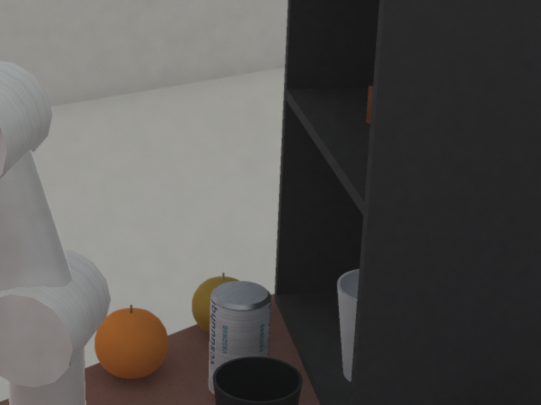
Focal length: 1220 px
Which is closer to where the photo was taken from, the surface at 133,83 or the can at 237,323?
The can at 237,323
How do the surface at 92,274 and the surface at 126,299 compare, which is closer to the camera?
The surface at 92,274
Camera distance of the surface at 424,291?
~1.17 metres
How far off is the surface at 424,291 from the can at 237,323?
~0.23 metres
Is it the case that the surface at 494,256 is closer to the camera than the surface at 184,310?
Yes
Depth estimate for the surface at 2,283, please.
~1.07 metres
